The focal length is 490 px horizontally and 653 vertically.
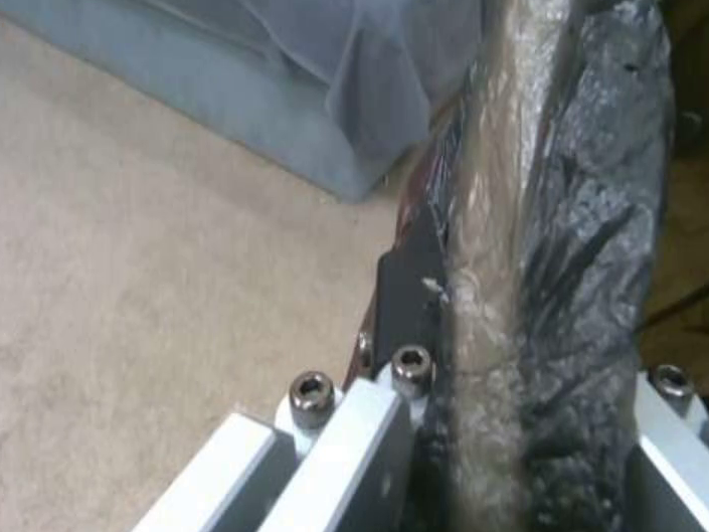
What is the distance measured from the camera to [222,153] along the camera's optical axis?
94.1cm

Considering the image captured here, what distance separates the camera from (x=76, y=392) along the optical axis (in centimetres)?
63.6

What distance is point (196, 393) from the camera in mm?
633

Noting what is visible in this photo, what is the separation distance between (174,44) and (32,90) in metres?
0.37

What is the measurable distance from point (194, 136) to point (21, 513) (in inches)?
22.60

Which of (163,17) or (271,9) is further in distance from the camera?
(163,17)

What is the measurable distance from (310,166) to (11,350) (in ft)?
1.53

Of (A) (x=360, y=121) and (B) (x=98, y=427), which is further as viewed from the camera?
(A) (x=360, y=121)

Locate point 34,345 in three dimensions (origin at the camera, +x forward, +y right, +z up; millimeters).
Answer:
(683, -417, -78)

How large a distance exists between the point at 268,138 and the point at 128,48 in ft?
1.19

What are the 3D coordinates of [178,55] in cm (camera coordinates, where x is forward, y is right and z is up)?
(93.7, -32.3, 29.3)

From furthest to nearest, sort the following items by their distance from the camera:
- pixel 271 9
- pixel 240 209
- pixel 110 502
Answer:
pixel 240 209 > pixel 271 9 > pixel 110 502

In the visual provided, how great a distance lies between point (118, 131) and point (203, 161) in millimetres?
194

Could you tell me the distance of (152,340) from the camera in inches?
26.98

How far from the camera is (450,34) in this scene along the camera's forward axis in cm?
81.4

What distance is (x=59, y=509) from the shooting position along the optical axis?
0.55m

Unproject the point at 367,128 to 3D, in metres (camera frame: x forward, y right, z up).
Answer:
(0.726, 0.022, 0.152)

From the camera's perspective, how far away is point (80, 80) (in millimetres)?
1097

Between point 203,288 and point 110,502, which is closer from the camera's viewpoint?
point 110,502

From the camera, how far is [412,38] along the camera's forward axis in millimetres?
706

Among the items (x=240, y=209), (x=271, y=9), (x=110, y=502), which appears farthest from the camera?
(x=240, y=209)

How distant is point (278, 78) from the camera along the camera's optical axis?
80.9 centimetres

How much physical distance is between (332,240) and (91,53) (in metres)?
0.70
